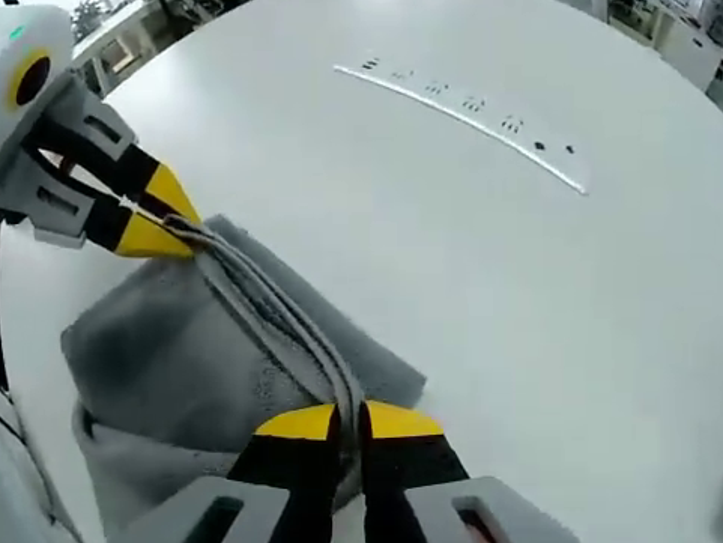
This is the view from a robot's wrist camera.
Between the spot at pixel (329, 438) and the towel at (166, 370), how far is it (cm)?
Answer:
The distance is about 12.7 centimetres.
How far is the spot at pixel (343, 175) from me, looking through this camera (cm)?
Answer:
About 23.5 centimetres from the camera.
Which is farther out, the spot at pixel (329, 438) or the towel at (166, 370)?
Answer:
The towel at (166, 370) is deeper.
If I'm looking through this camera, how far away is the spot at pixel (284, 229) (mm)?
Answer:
It's about 220 millimetres away.
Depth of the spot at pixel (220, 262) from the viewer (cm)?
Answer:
Looks like 17.1 centimetres.
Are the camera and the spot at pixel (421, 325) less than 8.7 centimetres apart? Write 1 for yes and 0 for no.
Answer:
0
